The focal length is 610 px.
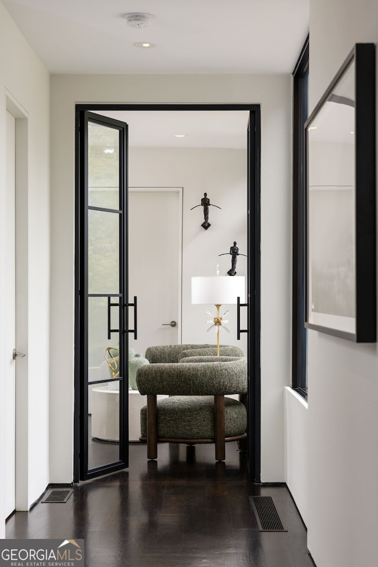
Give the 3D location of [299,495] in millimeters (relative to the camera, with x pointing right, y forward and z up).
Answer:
(624, 3461, -1200)

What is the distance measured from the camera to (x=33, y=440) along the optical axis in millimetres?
3639

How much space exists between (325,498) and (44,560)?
4.28 feet

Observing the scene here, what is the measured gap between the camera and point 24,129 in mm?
3525

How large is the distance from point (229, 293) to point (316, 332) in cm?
254

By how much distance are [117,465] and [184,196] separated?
3.15 m

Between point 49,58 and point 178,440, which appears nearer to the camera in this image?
point 49,58

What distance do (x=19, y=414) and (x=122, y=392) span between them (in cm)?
94

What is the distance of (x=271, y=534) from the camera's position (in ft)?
10.2

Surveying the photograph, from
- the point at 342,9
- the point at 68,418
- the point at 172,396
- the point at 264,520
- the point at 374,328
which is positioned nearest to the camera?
the point at 374,328

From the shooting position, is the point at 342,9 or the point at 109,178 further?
the point at 109,178

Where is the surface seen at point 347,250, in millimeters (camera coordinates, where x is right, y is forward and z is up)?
(518, 1992, 109)

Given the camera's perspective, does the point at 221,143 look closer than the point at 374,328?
No

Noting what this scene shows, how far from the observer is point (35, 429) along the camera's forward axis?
3676 millimetres

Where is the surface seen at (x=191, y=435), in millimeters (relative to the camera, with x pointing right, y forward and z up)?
(15, 4539, -1131)

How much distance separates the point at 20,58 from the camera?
132 inches

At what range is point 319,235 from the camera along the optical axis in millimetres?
2447

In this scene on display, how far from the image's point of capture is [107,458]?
13.8 ft

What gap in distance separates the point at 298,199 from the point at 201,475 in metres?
1.99

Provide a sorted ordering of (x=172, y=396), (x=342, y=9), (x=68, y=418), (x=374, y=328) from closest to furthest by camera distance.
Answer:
(x=374, y=328), (x=342, y=9), (x=68, y=418), (x=172, y=396)

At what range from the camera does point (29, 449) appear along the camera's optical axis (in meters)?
3.55

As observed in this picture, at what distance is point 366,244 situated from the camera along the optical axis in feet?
6.04

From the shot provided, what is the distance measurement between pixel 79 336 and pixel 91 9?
6.57 feet
